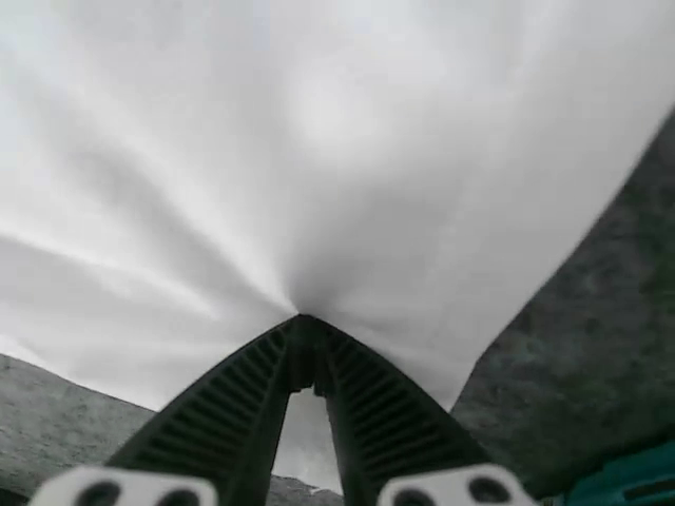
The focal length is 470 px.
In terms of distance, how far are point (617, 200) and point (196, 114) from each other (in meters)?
0.076

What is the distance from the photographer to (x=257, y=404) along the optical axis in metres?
0.095

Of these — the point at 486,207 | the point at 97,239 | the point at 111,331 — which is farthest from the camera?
the point at 111,331

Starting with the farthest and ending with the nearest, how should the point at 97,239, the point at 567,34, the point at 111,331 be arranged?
1. the point at 111,331
2. the point at 97,239
3. the point at 567,34

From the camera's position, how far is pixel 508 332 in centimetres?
10.9

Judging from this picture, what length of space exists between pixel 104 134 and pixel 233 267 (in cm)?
3.8

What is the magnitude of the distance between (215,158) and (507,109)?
5.4 cm

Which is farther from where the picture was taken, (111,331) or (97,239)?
(111,331)

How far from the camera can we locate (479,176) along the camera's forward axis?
85 mm

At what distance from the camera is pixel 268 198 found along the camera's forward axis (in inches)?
3.80

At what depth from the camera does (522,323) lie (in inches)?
4.18

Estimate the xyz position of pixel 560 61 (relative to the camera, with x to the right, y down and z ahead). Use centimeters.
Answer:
(3.1, -2.8, 7.0)

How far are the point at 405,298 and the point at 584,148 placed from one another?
48 mm

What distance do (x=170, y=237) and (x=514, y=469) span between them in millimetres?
123

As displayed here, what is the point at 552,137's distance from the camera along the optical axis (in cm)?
7.8

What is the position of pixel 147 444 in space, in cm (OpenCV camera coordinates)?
(-3.5, 3.4, 8.4)

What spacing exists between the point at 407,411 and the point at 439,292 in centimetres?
2.7

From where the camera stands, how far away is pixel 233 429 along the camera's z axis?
89 millimetres

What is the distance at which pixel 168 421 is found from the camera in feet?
0.293

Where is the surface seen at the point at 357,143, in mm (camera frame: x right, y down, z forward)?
(2, -20, 85)

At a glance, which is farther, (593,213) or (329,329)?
(329,329)

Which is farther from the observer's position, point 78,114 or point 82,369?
point 82,369

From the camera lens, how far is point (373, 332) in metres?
0.118
